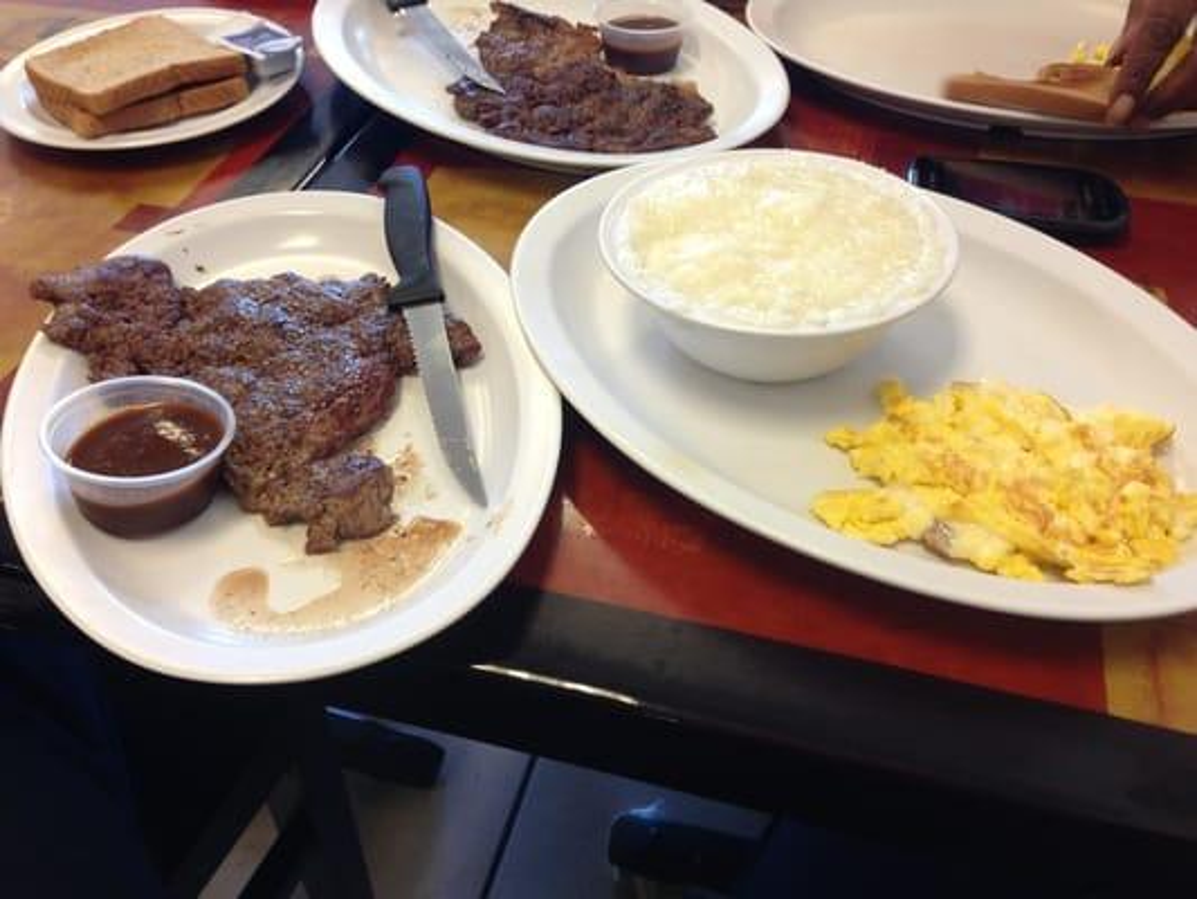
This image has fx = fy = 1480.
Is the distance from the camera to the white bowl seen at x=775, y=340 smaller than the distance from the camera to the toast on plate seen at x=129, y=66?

Yes.

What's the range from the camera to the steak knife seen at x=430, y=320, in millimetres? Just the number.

667

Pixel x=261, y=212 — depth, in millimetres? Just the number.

735

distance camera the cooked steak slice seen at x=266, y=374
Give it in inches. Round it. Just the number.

26

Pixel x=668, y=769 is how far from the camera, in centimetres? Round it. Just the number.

56

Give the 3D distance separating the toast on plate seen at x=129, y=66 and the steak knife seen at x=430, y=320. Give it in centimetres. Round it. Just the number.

29

